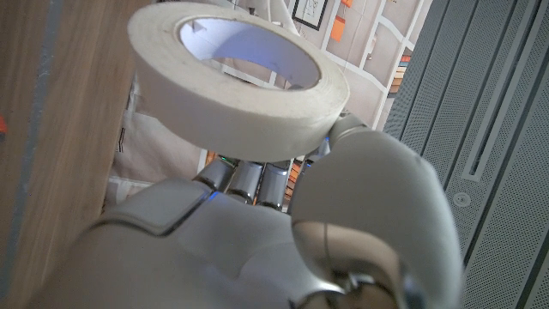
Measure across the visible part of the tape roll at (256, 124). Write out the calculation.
True size ≈ 8.6 cm
Edge pixels: (134, 49), (335, 119)
Apparent size = √((335 − 134)² + (119 − 49)²) = 213 px
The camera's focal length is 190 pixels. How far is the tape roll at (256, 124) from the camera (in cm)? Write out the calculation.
Depth = focal length × true size ÷ apparent size = 190 × 8.6 ÷ 213 = 7.7 cm
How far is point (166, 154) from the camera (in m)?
0.567
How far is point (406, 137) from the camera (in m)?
1.438
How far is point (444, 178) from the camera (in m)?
1.133
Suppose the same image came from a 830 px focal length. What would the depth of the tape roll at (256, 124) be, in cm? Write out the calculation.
Depth = focal length × true size ÷ apparent size = 830 × 8.6 ÷ 213 = 33.5 cm
